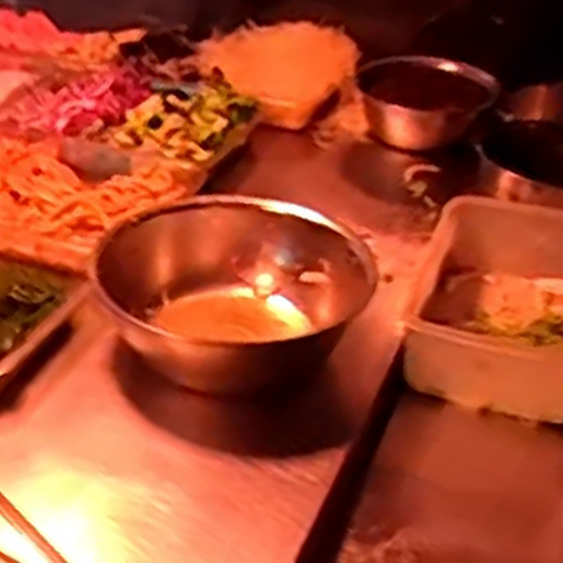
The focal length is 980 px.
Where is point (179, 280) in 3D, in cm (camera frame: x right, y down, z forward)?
(-11.1, -0.1, 106.4)

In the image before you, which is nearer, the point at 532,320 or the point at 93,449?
the point at 93,449

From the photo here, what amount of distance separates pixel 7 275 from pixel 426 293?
19.12 inches

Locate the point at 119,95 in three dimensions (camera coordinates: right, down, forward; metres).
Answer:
(-0.233, -0.266, 1.418)

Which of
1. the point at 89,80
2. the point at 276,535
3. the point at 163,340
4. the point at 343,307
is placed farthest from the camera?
the point at 89,80

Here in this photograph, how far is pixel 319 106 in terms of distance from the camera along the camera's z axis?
58.23 inches

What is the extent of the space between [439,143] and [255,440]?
1.970 ft

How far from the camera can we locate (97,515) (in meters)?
0.812

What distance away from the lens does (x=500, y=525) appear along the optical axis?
1004 mm

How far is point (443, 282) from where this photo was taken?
1.242m

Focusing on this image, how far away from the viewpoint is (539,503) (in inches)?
39.17

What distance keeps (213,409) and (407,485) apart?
22.8 centimetres

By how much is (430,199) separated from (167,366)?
1.835 ft

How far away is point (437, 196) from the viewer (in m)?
1.407

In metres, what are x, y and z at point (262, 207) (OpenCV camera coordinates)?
(-0.023, -0.080, 1.096)

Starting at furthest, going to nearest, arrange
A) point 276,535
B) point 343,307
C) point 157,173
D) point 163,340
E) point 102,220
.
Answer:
1. point 157,173
2. point 102,220
3. point 343,307
4. point 163,340
5. point 276,535

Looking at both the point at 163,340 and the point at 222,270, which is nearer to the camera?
the point at 163,340

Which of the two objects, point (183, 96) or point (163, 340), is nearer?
point (163, 340)

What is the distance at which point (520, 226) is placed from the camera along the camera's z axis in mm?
1224

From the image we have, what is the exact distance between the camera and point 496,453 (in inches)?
40.02

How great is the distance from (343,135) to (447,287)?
0.343 meters

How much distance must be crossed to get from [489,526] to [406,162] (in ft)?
2.049

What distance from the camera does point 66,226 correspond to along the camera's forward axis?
114.2cm
